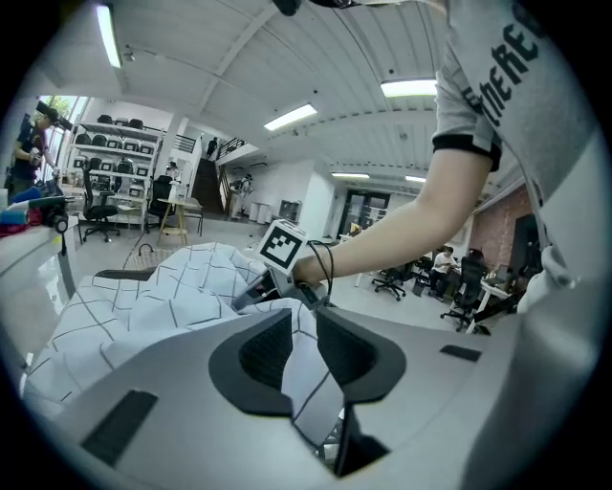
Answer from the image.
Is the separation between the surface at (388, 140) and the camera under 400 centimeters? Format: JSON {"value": true}
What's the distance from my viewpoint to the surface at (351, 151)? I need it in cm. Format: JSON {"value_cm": 345.2}
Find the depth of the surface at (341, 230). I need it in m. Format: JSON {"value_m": 6.112}
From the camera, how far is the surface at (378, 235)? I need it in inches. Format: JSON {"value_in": 8.9}
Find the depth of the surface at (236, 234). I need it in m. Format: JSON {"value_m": 3.814}
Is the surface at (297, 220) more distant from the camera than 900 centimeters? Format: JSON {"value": false}
